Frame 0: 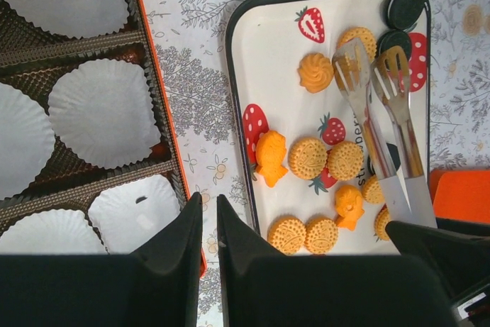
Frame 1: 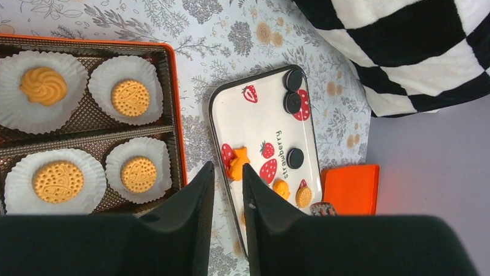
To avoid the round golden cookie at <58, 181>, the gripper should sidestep right.
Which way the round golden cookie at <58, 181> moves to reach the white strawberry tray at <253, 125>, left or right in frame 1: right.
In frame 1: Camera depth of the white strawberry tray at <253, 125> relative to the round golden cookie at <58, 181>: farther.
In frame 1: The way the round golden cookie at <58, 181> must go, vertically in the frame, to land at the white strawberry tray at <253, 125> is up.
